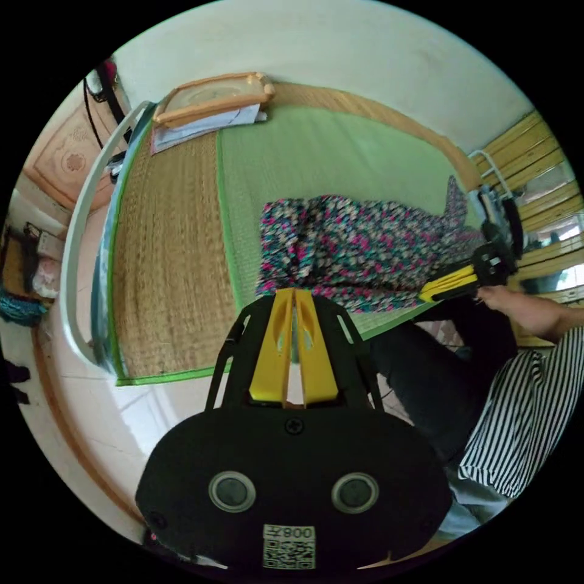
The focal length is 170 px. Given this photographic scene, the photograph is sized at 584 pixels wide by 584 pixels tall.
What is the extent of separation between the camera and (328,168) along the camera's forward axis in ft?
0.986

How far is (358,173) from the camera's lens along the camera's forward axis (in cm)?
30.9

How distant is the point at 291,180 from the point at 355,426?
362 mm

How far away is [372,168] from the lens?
0.320 metres

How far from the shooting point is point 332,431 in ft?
0.148

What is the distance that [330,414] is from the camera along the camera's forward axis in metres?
0.050

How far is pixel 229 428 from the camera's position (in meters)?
0.045

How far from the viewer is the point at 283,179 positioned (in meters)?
0.284

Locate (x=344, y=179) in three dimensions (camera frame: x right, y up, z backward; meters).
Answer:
(0.106, 0.251, -0.301)

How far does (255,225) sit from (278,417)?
0.277m

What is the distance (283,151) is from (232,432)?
0.446m

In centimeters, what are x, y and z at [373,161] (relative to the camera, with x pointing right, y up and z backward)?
(20.4, 35.1, -32.5)

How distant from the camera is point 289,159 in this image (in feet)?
0.958

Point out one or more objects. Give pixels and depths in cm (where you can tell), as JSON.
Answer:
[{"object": "green mat", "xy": [316, 158], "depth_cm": 30.1}, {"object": "straw mat", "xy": [170, 255]}, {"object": "framed board", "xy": [213, 97]}, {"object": "white rail", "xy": [79, 231]}, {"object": "floral pants", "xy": [365, 252]}]
